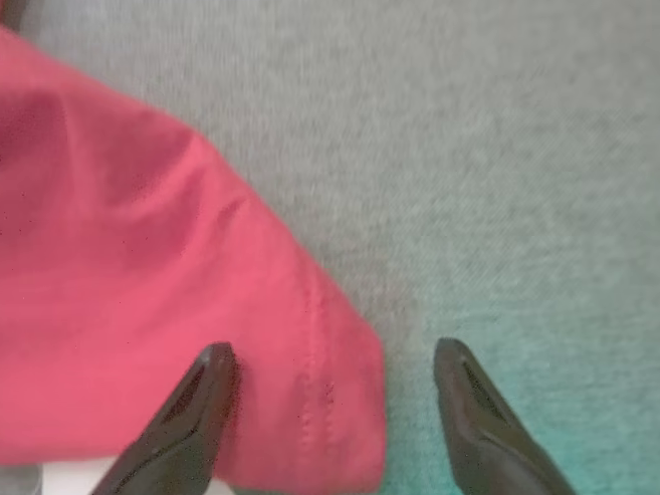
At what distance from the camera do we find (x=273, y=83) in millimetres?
157

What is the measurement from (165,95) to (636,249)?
13.8 cm

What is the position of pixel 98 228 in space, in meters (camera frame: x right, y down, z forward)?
(-0.056, -0.005, 0.121)

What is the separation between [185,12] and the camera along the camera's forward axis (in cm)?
17.8

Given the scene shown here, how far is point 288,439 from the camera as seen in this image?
0.097 m

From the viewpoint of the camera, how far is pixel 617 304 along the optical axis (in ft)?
0.371

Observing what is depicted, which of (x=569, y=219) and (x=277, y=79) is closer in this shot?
(x=569, y=219)

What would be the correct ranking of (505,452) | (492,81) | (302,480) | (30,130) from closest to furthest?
1. (505,452)
2. (302,480)
3. (30,130)
4. (492,81)

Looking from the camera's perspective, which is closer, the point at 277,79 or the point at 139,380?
the point at 139,380

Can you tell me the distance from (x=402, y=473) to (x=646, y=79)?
127 millimetres

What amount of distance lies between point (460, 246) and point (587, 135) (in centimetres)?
4.8

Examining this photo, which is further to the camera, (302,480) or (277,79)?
(277,79)

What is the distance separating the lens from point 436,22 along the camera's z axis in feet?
0.536

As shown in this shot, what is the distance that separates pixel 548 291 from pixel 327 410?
2.34 inches

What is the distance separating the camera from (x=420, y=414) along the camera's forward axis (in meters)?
0.106

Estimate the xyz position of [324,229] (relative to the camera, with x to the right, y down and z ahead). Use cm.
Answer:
(-0.1, -0.4, 13.0)

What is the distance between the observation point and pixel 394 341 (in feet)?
0.374

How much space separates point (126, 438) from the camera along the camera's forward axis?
0.327 ft

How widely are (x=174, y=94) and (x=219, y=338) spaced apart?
87 mm

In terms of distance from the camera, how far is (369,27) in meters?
0.165

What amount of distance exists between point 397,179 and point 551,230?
0.041 metres

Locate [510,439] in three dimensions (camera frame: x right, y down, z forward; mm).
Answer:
(30, 31, 78)

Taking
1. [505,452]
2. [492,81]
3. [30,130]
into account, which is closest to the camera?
[505,452]
